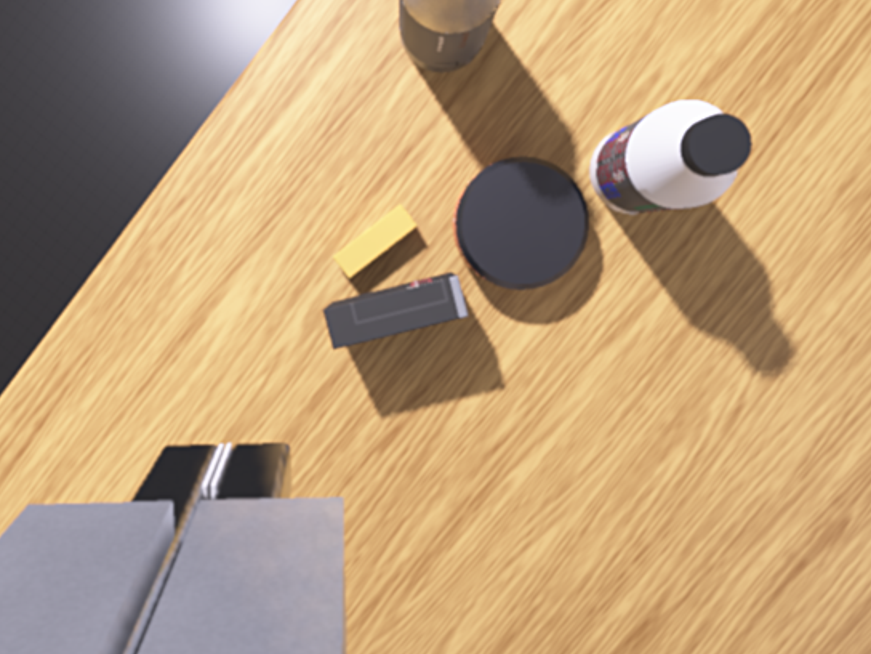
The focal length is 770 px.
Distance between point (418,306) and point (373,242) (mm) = 66
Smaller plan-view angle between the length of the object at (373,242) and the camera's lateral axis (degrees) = 37
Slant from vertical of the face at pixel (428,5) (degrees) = 26
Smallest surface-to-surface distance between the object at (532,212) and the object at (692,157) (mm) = 15
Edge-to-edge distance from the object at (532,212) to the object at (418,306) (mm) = 11
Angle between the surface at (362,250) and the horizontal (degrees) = 0
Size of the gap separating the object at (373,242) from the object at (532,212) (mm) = 24
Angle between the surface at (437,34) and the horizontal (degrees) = 90
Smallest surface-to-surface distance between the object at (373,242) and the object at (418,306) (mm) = 13
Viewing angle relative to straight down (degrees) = 7
